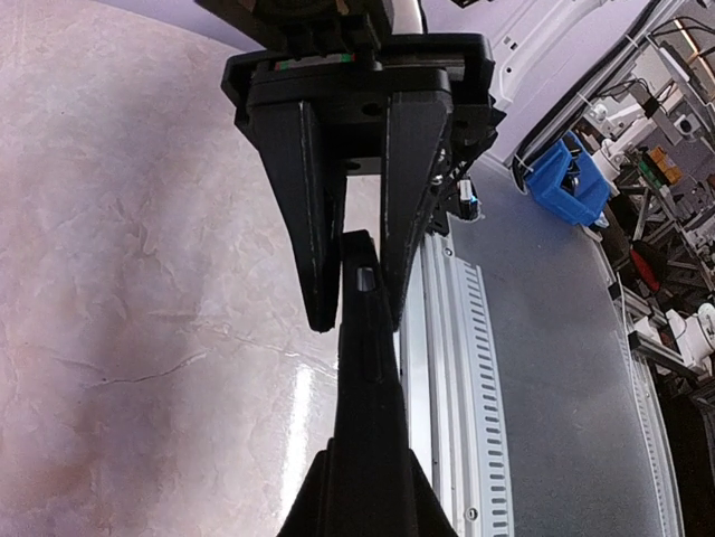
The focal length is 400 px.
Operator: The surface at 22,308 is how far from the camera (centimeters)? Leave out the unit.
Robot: 18.9
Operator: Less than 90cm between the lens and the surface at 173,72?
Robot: yes
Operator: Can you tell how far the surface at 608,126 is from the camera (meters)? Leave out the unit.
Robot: 1.023
